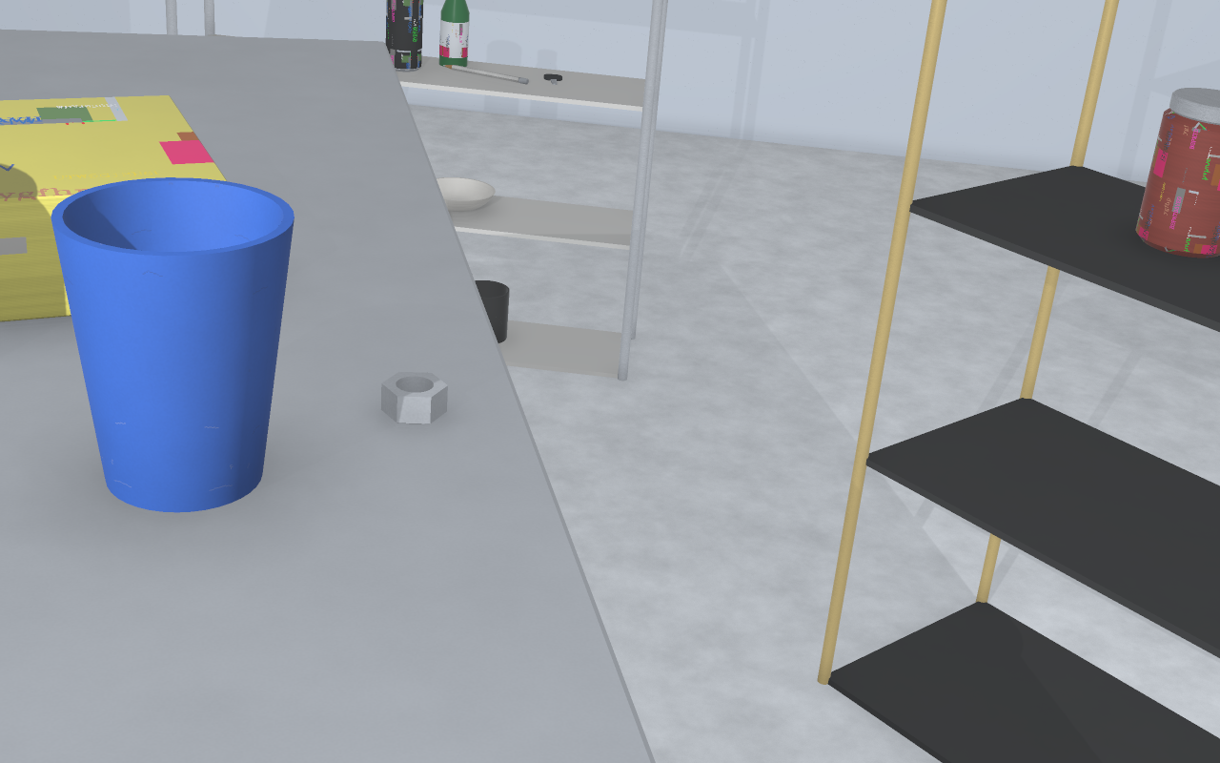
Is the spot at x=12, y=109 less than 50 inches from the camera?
yep

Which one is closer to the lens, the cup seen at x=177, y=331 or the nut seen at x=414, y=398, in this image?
Of the cup seen at x=177, y=331 and the nut seen at x=414, y=398, the lower depth value goes to the cup.

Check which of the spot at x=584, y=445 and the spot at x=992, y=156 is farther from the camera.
When the spot at x=584, y=445 and the spot at x=992, y=156 are compared by camera distance, the farther is the spot at x=992, y=156.

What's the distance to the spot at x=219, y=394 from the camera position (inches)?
From the lens, the spot at x=219, y=394 is about 17.2 inches away.

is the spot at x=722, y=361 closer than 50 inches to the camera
nope

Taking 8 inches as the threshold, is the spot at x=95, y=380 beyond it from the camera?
yep

